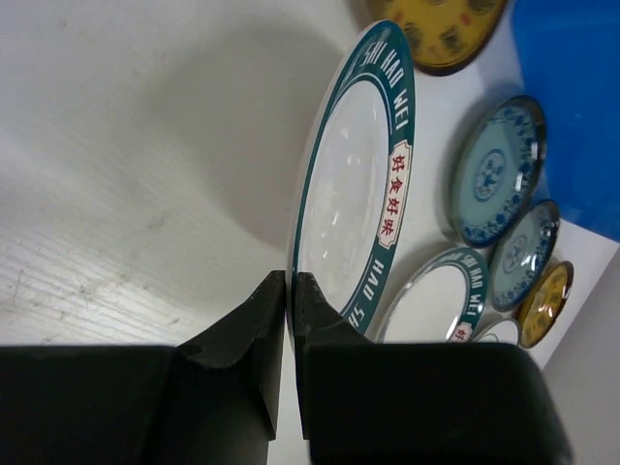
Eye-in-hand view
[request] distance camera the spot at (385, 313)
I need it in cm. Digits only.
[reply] 35.4
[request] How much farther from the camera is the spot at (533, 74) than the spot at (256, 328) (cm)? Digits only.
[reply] 25.3
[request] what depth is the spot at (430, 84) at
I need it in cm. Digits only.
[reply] 28.9
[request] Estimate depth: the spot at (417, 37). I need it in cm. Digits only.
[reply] 26.0
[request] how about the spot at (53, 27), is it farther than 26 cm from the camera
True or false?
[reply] False.
